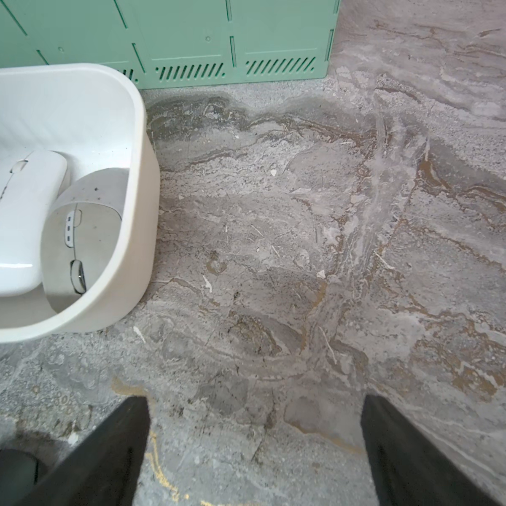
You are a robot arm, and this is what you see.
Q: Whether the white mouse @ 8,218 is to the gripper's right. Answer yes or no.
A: No.
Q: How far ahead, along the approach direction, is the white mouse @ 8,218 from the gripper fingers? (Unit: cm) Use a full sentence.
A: Looking down the gripper's axis, the fingertips are behind the white mouse @ 8,218 by 11.7 centimeters.
